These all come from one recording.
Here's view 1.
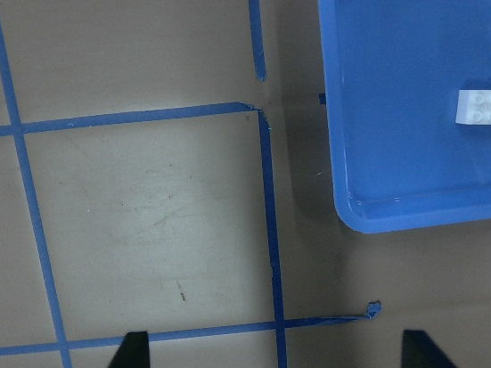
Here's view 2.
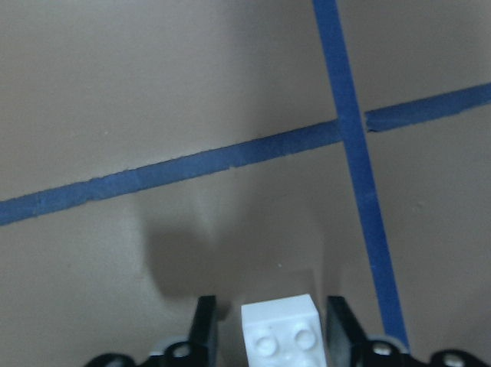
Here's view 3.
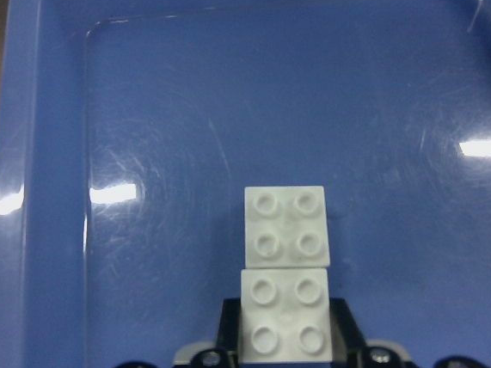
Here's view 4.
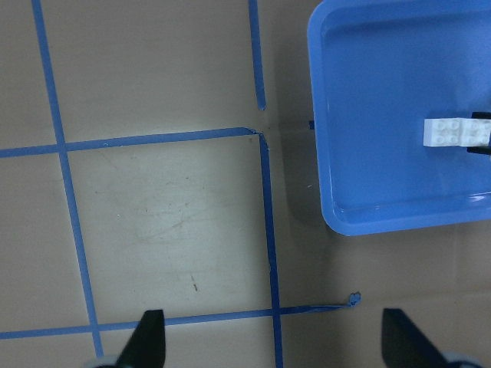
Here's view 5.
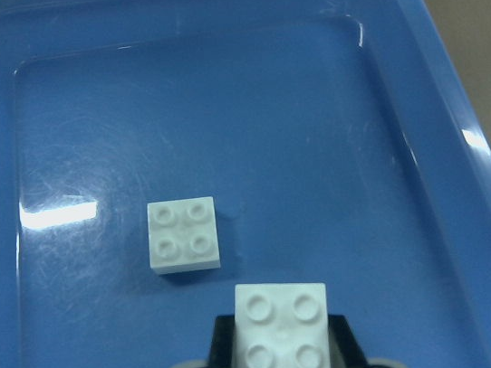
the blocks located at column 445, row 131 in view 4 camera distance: 40.8 centimeters
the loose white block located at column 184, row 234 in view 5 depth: 19.9 centimeters
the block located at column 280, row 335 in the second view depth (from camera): 14.6 centimeters
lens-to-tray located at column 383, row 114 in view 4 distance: 42.3 centimeters
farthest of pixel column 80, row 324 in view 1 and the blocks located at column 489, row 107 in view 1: pixel column 80, row 324 in view 1
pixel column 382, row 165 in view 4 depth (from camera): 43.6 centimeters
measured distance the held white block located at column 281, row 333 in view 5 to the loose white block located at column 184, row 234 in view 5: 7.5 centimeters
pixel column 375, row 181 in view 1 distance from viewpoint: 42.3 centimeters
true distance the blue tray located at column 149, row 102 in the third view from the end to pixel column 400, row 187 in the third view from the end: 12.7 centimeters
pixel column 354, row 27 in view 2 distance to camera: 15.4 centimeters
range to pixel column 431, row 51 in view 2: 15.5 centimeters
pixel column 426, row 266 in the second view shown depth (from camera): 16.6 centimeters
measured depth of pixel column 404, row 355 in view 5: 20.1 centimeters
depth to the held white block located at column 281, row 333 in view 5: 14.3 centimeters
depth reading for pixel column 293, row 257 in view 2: 16.3 centimeters
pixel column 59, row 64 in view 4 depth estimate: 40.6 centimeters
